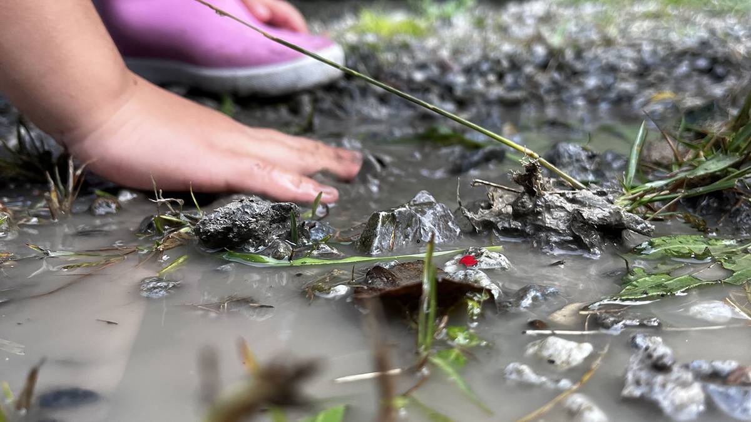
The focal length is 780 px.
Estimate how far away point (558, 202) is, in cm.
25.1
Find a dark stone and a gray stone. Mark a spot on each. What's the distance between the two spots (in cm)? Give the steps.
Dark stone: pixel (557, 217), depth: about 24.9 cm
Gray stone: pixel (408, 226), depth: about 25.8 cm
Difference across the image: about 4.7 cm
Depth difference = 25.8 - 24.9 = 0.9 cm
Distance = sqrt(difference across the image^2 + depth difference^2) = sqrt(4.7^2 + 0.9^2) = 4.8 cm
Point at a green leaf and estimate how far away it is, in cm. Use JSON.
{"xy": [327, 262], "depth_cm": 24.0}
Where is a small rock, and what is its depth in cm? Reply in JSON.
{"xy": [246, 224], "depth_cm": 24.9}
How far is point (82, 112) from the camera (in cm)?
29.9
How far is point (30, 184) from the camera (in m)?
0.33
